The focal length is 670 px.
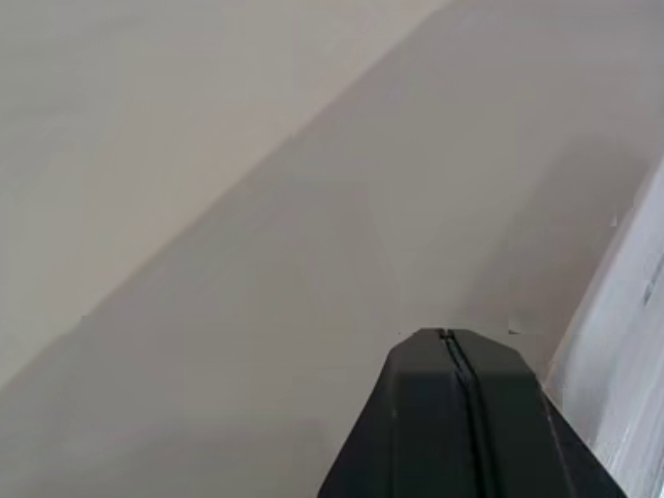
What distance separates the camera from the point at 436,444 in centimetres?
6.3

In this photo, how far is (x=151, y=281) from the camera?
254mm

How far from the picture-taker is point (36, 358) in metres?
0.24

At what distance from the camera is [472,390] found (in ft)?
0.23

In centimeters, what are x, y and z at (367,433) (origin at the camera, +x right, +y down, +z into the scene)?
(0.4, 1.9, 6.8)

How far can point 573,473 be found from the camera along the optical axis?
62mm

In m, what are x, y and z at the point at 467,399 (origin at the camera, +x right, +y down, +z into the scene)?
(0.014, 0.016, 0.068)

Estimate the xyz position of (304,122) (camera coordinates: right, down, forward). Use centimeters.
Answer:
(-1.1, -5.7, 30.8)

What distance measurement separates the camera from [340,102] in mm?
315

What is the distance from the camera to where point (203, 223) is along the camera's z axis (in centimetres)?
27.0

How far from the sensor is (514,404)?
0.220ft

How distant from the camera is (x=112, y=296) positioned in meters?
0.25
